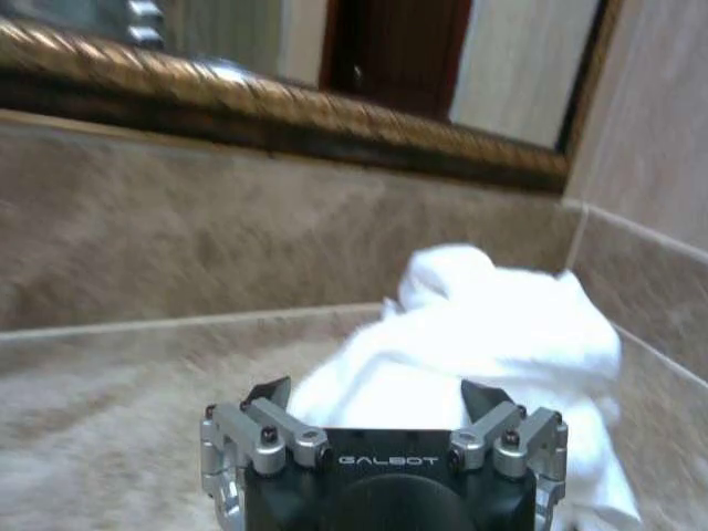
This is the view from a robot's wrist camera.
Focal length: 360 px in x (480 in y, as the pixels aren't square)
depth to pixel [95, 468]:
20.1 centimetres.
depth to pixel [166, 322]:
30.7 centimetres.
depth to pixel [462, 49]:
75.4 centimetres.
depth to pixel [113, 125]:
26.0 centimetres.
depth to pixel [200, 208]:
29.8 centimetres.
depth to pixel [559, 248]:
56.5 centimetres.
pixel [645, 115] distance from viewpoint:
52.8 centimetres.
